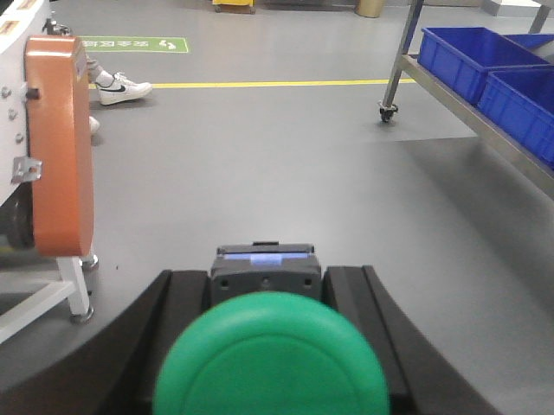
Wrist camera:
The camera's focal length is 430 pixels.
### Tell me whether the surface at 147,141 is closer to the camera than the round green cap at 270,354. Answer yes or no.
No.

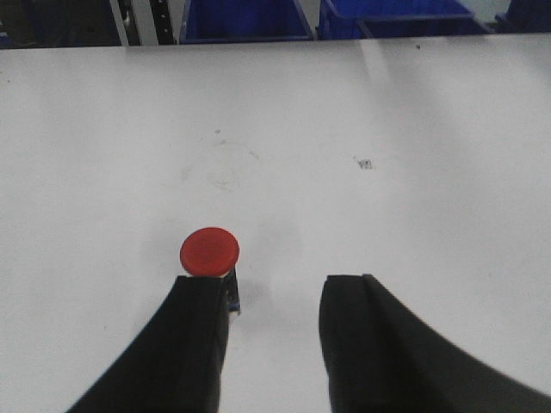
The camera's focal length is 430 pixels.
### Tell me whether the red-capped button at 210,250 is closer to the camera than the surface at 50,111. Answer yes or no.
Yes.

